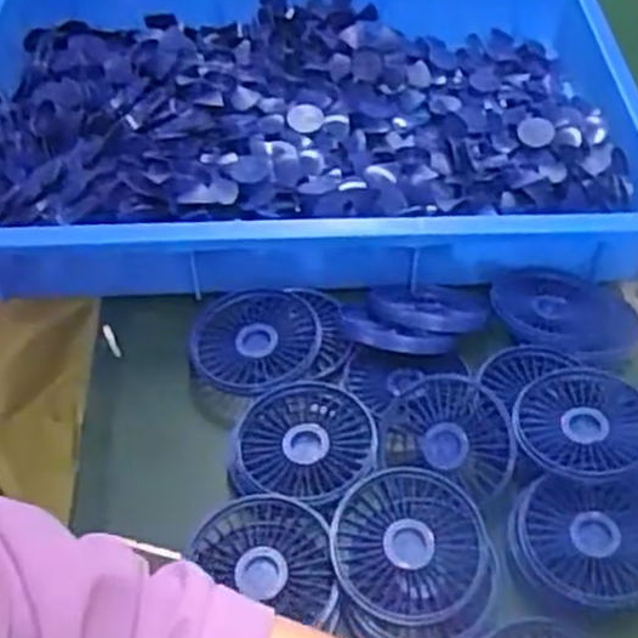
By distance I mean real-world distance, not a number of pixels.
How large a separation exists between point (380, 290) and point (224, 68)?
0.923 feet

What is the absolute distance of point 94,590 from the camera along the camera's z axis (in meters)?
0.380

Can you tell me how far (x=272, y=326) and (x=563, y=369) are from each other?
7.89 inches

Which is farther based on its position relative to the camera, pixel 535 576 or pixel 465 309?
pixel 465 309

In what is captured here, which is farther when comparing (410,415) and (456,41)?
(456,41)

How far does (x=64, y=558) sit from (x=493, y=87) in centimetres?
61.4

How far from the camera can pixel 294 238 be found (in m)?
0.612

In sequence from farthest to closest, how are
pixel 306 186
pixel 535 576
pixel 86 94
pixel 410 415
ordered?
1. pixel 86 94
2. pixel 306 186
3. pixel 410 415
4. pixel 535 576

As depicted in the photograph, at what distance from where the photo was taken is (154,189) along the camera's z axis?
2.206ft

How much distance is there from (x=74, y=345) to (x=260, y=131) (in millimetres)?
579

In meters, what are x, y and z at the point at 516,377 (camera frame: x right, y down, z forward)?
(0.128, 0.038, 0.577)

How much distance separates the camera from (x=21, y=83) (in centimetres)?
78.3

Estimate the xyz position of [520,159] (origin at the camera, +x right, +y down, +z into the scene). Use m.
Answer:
(0.164, -0.129, 0.709)

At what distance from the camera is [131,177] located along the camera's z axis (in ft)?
2.252

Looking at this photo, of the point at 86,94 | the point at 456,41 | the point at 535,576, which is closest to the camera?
the point at 535,576

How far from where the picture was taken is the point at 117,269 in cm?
64.5

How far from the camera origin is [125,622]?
39.8 cm

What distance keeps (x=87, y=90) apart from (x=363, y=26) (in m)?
0.255

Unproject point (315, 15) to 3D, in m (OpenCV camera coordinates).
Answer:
(-0.003, -0.287, 0.831)

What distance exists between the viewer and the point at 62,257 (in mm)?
630

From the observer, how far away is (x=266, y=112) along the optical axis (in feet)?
2.461

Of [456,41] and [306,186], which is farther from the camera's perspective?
[456,41]

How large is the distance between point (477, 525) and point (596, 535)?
69mm
